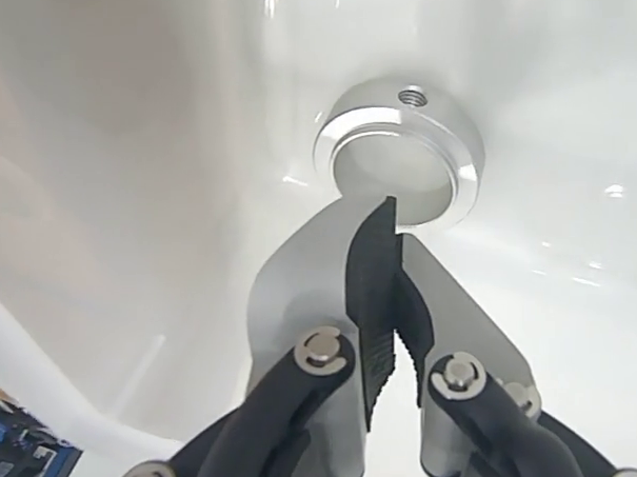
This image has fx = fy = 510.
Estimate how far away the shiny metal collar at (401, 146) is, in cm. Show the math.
Actual span: about 4.6 cm
Opposite edges: (330, 110), (478, 185)
Apparent span = sqrt((478 - 330)^2 + (185 - 110)^2) = 166 px
Distance from the camera = focal length * actual span / apparent span = 510 * 4.6 / 166 = 14.1 cm
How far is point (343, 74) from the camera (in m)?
0.139
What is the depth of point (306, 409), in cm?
8.3
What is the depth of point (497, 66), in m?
0.126
